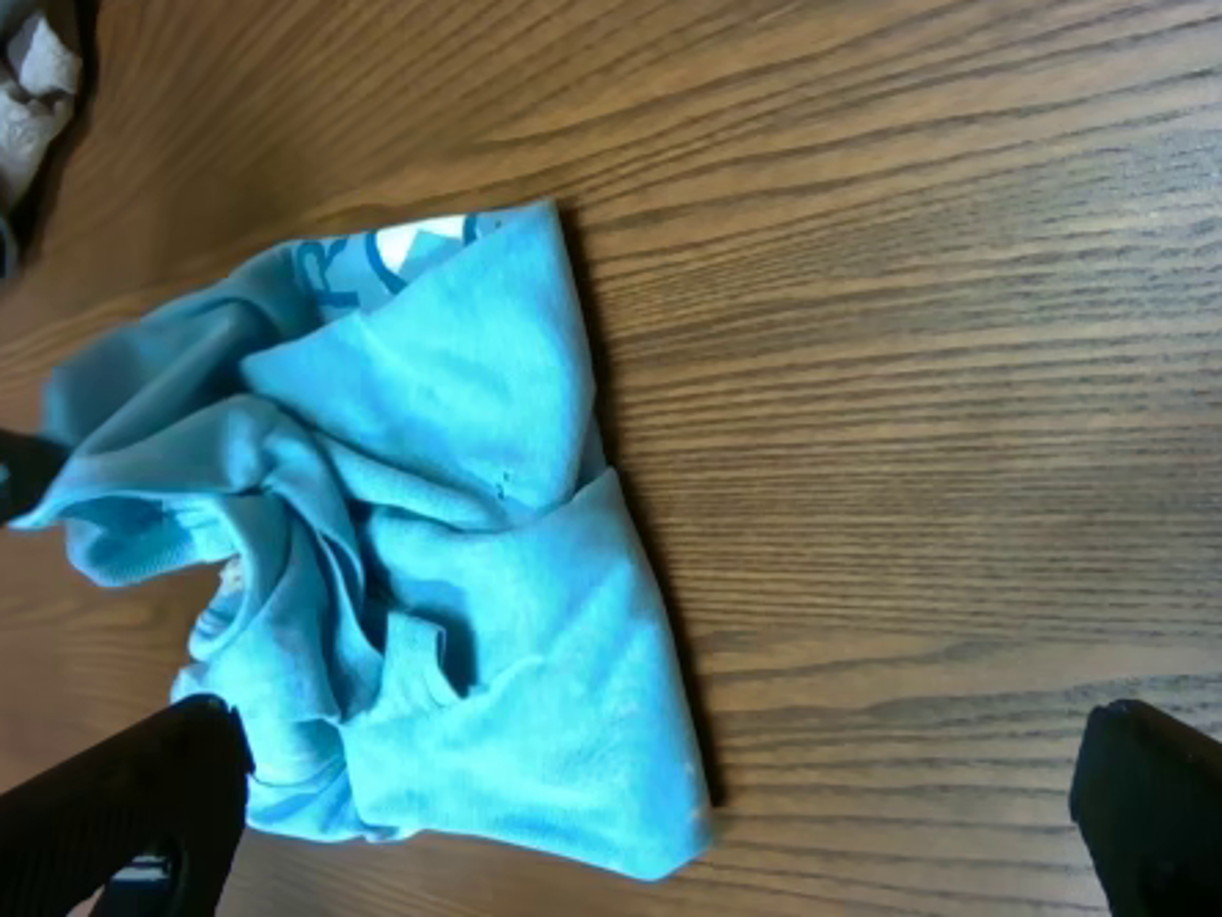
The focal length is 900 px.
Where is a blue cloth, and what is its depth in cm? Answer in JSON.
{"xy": [328, 422], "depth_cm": 29.9}
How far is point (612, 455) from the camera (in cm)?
27.9
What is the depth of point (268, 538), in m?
0.287
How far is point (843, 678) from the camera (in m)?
0.243
